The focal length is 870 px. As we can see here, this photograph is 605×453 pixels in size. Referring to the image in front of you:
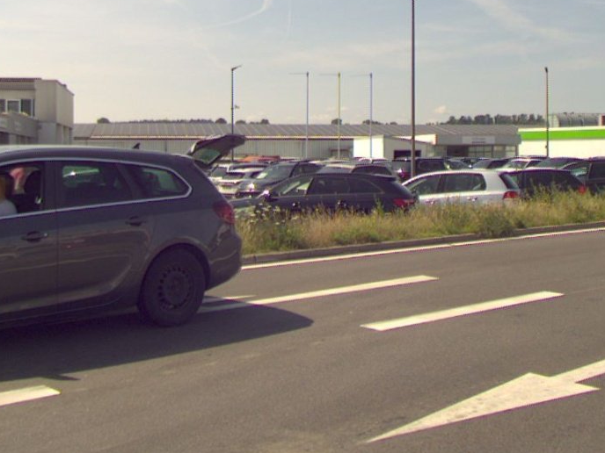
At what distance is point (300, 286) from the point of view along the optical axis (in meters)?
9.48

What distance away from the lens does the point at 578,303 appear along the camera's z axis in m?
8.84

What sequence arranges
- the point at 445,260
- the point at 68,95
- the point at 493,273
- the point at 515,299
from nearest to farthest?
the point at 515,299
the point at 493,273
the point at 445,260
the point at 68,95

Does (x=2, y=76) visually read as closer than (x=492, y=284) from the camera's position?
No

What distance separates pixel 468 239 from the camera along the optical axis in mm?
14450

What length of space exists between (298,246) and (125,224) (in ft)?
17.5

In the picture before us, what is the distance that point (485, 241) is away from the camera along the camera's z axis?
554 inches

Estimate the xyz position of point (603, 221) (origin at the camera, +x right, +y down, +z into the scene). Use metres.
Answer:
(5.87, -0.12, 17.72)

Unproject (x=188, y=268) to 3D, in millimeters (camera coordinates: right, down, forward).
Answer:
(-996, 345, 7540)

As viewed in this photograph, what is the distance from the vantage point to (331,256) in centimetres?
1182

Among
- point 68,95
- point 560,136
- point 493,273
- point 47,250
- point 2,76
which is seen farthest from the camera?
point 560,136

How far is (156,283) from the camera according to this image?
7.18 metres

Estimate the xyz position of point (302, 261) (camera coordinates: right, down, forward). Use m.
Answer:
(-0.02, 0.42, 11.42)

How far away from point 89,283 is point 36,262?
0.53 metres

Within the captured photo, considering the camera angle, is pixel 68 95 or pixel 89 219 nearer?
pixel 89 219

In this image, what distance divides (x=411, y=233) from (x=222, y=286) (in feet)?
21.8

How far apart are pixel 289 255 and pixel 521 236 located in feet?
16.5

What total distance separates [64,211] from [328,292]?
331cm

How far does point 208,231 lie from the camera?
751 centimetres

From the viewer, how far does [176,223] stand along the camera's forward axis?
7283 mm

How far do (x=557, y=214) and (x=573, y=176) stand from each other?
15.7 feet

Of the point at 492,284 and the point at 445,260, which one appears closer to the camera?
the point at 492,284

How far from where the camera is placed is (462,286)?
9710mm
